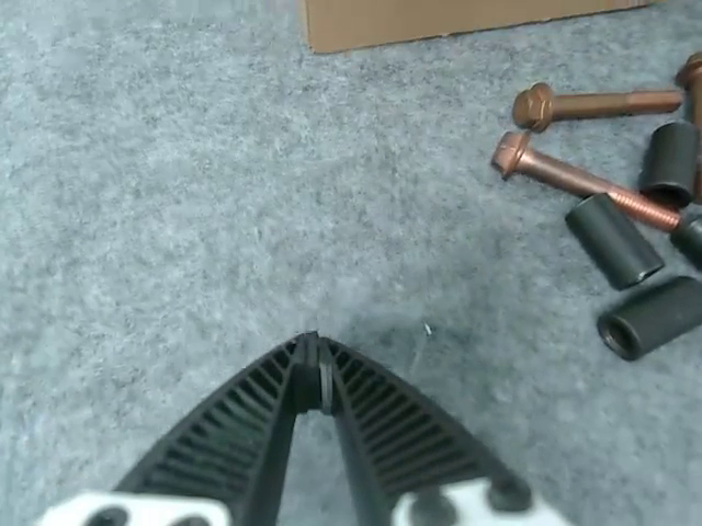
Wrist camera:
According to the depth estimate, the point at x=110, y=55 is 24.2 cm from the camera.
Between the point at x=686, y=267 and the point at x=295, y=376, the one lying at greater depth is the point at x=686, y=267.
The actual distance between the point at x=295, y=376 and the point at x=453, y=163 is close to 13.2 cm.
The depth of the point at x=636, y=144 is 21.8 cm.
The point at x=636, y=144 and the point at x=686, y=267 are 6.0 cm apart.
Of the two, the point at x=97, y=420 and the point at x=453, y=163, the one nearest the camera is the point at x=97, y=420.
